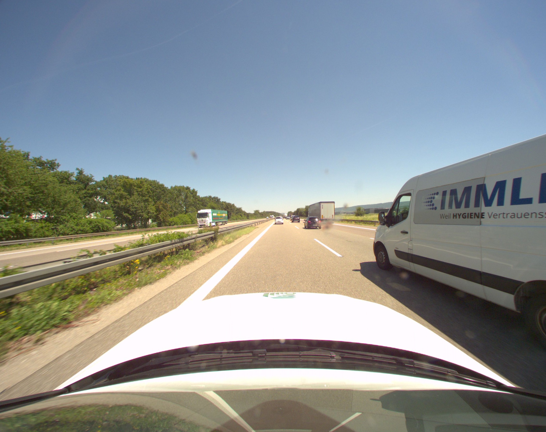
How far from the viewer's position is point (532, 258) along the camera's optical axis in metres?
2.31

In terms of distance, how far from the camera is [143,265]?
6.77m

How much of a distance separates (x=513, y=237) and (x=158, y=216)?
4941 cm

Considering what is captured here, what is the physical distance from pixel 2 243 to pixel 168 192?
166ft

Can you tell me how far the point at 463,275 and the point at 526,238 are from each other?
1.03m

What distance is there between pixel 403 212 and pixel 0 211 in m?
32.8

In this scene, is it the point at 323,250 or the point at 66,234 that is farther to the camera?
the point at 66,234

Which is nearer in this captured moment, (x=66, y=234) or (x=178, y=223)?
(x=66, y=234)

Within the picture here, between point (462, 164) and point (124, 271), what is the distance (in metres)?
8.11

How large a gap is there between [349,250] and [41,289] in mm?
9063

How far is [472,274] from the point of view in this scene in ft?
9.88

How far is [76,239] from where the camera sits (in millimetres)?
24424

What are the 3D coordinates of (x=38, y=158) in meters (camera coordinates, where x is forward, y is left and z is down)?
(33.20, 38.79, -9.03)

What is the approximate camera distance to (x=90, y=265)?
4.45 metres

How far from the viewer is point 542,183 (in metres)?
2.27

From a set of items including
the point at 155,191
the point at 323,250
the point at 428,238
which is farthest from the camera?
the point at 155,191

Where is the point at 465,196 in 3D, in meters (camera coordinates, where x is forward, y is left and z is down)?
(3.19, -2.95, -0.28)

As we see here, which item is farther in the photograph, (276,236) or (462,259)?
(276,236)

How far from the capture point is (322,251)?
8.84 metres

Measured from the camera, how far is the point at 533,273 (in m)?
2.29

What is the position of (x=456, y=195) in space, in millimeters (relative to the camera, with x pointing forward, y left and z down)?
(3341, -2937, -318)

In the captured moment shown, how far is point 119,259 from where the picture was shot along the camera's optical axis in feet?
17.0

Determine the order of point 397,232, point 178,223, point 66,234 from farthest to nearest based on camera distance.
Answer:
point 178,223, point 66,234, point 397,232
